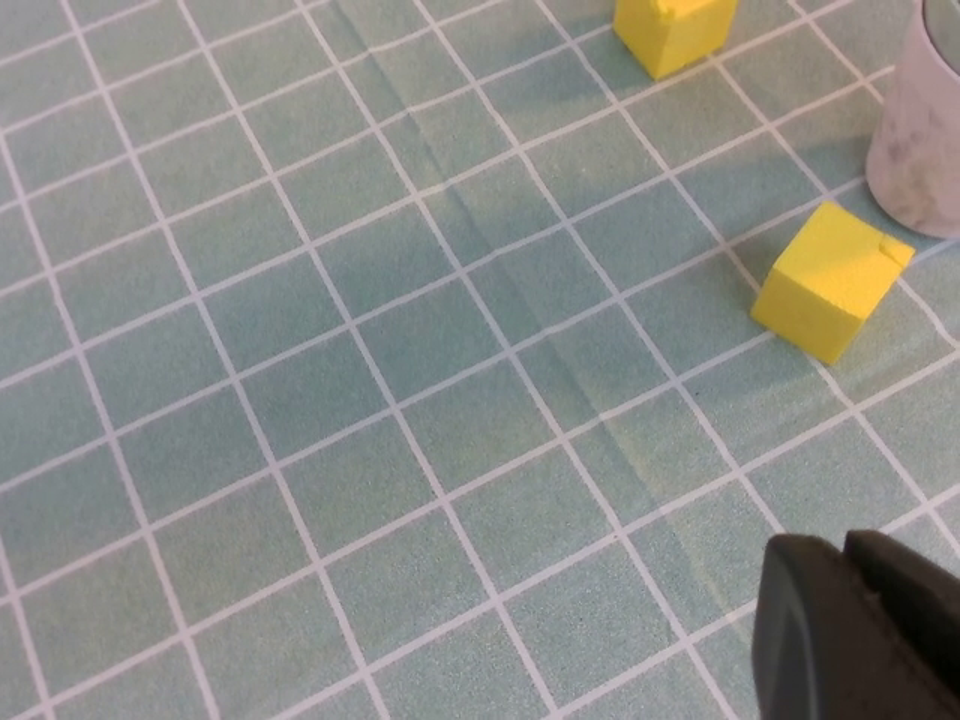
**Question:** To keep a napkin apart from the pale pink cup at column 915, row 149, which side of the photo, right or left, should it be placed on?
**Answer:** Left

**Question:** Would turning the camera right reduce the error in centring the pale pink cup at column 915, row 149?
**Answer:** Yes

